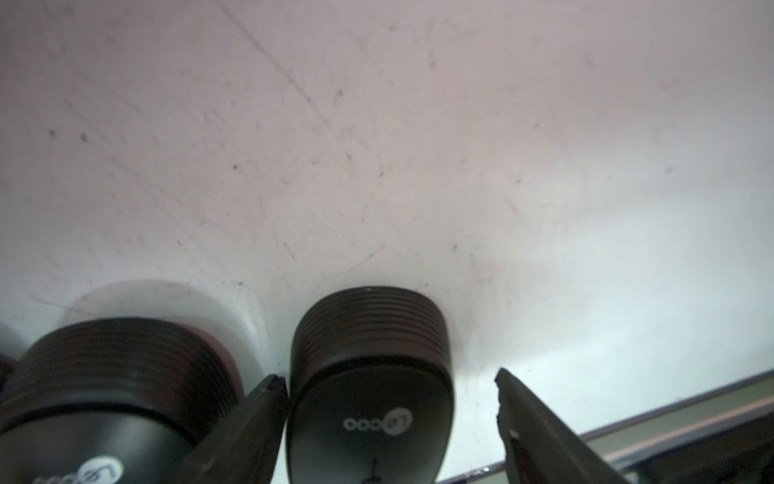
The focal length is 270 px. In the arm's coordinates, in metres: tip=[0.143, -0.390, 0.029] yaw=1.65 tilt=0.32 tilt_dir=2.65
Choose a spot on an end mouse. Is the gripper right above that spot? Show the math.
End mouse: at (371, 385)
Going straight down, the gripper lands at: (388, 391)
Error right in the image ~ -0.007 m
Error up in the image ~ 0.009 m
Image right, in the arm's axes = (cos(yaw), sin(yaw)) = (cos(1.65), sin(1.65)) = (-0.079, 0.997)
Image up, in the arm's axes = (-sin(yaw), cos(yaw)) = (-0.997, -0.079)
Move = error right * image right + error up * image up = -0.007 * (-0.079, 0.997) + 0.009 * (-0.997, -0.079) = (-0.008, -0.008) m
New position = tip + move = (0.143, -0.390) + (-0.008, -0.008) = (0.135, -0.398) m
Distance to move = sqrt((-0.008)**2 + (-0.008)**2) = 0.011 m
Lined up (within 0.02 m)? 0.011 < 0.02, so yes
